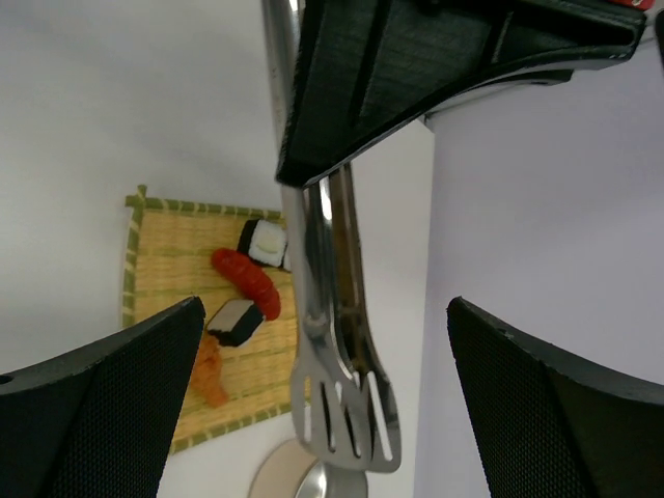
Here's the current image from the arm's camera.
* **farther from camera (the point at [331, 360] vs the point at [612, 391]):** point at [331, 360]
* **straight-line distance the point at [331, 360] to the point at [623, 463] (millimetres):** 124
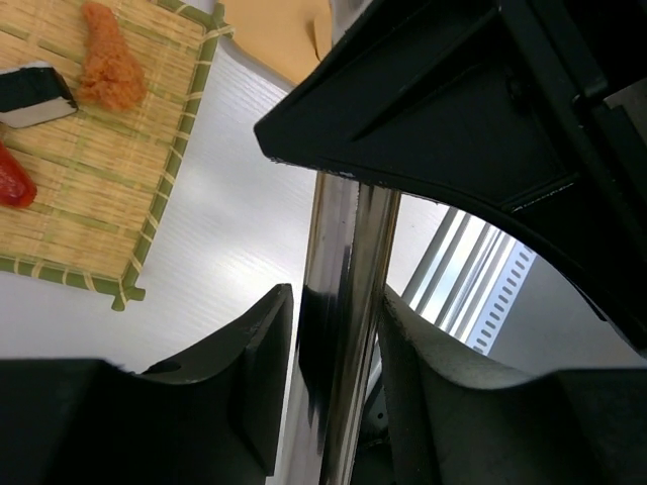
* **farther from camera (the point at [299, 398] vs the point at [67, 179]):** point at [67, 179]
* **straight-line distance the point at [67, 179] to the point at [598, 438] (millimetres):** 313
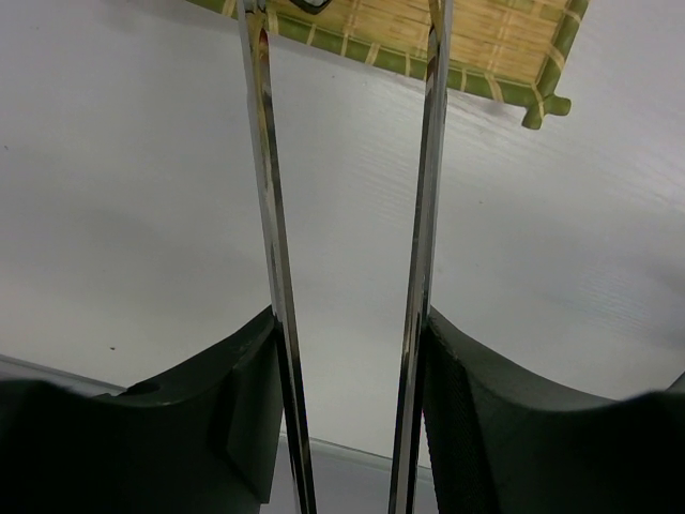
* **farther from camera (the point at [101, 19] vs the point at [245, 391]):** point at [101, 19]
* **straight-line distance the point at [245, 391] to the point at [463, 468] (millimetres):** 48
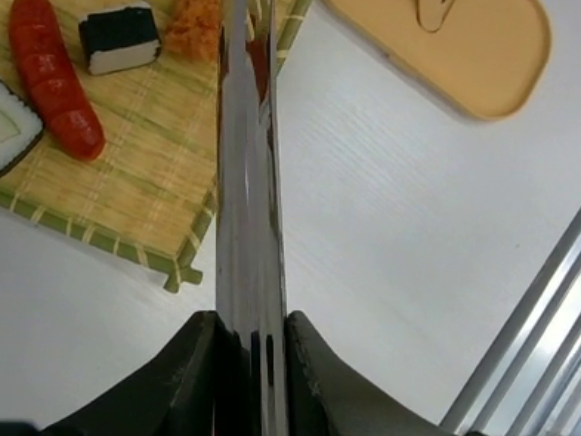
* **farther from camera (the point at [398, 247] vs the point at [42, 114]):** point at [398, 247]
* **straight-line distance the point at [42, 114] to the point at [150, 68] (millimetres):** 73
